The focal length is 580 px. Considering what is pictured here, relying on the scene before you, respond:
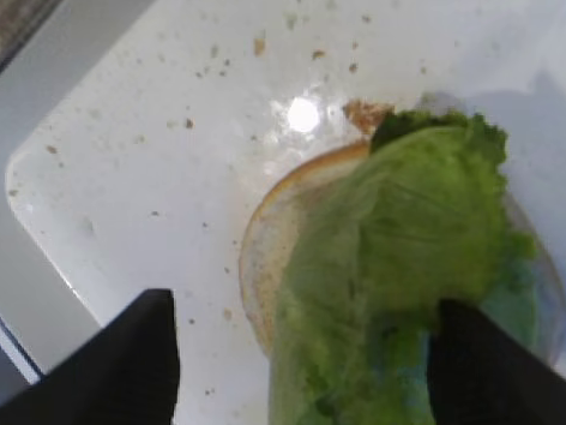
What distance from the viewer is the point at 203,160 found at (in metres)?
0.186

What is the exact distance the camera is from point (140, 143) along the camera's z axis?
19.2 cm

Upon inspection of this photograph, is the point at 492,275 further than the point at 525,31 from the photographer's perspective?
No

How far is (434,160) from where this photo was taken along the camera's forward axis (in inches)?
4.92

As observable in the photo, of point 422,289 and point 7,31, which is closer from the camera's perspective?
point 422,289

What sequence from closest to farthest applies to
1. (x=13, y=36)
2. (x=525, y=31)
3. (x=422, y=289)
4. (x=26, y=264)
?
(x=422, y=289)
(x=525, y=31)
(x=13, y=36)
(x=26, y=264)

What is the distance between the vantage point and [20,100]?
0.189 meters

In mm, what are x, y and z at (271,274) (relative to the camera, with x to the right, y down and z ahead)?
(-3, 18, 173)

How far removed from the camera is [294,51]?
0.166 metres

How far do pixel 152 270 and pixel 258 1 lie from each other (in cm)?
9.7

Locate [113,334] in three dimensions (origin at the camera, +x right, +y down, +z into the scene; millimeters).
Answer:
(-28, 20, 99)

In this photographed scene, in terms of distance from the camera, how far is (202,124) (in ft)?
0.599

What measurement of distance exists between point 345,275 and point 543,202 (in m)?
0.068

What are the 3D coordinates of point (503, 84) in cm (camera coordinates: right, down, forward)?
(5.8, -3.4, 15.1)

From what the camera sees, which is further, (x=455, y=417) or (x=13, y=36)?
(x=13, y=36)

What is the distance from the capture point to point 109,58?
186 millimetres

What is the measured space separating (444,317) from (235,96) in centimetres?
9.8

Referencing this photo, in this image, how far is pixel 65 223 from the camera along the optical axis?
0.695 ft

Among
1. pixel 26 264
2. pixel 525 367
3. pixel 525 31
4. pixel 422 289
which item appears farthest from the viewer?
pixel 26 264

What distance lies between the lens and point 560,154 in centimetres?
15.2

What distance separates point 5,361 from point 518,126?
0.488 metres

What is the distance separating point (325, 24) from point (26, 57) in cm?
8.9

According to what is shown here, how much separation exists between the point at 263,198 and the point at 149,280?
2.12 inches
